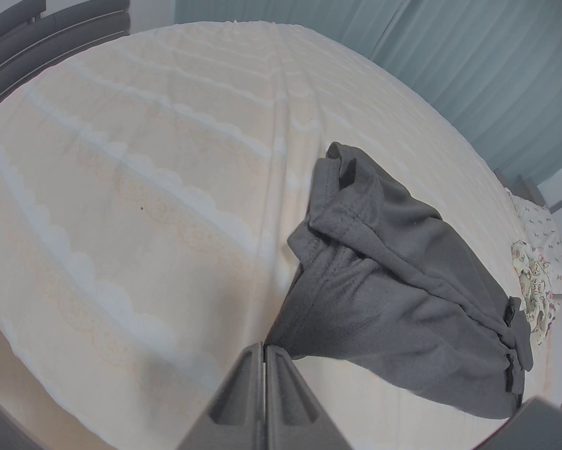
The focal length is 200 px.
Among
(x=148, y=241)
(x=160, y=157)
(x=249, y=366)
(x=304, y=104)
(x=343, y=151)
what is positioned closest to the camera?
(x=249, y=366)

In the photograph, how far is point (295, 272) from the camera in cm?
11.8

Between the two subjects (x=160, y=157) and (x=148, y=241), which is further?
(x=160, y=157)

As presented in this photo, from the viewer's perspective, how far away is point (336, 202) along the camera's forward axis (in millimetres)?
113

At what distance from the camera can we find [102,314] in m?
0.071

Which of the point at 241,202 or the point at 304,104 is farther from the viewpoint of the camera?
the point at 304,104

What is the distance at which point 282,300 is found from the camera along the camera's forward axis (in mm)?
108

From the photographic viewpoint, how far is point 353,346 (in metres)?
0.095

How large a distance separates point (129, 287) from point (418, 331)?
0.582 feet

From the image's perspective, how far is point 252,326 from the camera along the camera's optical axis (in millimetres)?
95

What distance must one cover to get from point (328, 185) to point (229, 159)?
3.01 inches

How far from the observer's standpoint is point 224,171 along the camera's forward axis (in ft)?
0.458

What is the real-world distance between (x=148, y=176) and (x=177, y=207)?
0.114ft

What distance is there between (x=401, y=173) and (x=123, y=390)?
1.103ft

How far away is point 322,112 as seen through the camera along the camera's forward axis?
0.239 meters

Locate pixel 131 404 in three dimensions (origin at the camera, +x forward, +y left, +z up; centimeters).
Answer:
(5.6, 7.3, -8.7)

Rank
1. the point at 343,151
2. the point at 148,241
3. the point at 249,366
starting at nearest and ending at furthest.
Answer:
the point at 249,366 < the point at 148,241 < the point at 343,151

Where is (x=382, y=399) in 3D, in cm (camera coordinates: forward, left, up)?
(9.4, -7.2, -11.3)

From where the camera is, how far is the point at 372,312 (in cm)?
9.7

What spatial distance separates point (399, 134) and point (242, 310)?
0.386 meters

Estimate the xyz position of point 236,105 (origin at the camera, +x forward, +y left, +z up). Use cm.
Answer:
(19.2, 4.5, 12.9)

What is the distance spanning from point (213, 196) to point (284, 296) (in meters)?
0.078

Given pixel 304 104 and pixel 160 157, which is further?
pixel 304 104
